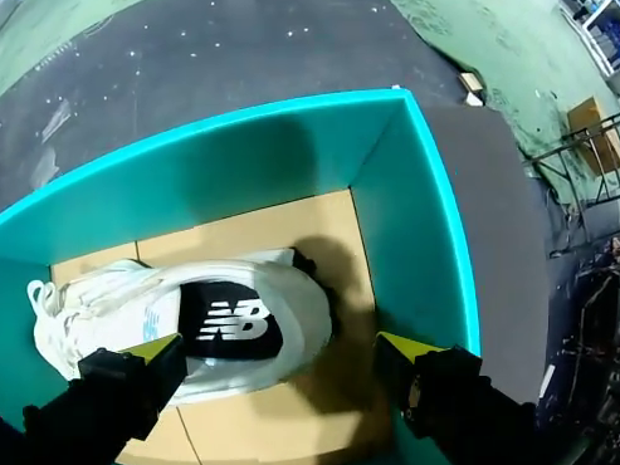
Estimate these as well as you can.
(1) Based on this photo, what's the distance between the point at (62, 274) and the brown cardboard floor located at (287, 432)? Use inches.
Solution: 11.9 in.
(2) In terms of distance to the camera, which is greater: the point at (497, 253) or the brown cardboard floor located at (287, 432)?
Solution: The point at (497, 253).
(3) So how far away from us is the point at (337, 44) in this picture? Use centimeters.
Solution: 115.6 cm.
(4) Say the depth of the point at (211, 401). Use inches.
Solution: 8.0 in.
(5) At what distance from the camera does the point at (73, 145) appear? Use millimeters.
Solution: 980 mm.
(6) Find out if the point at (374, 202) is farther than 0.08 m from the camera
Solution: Yes.
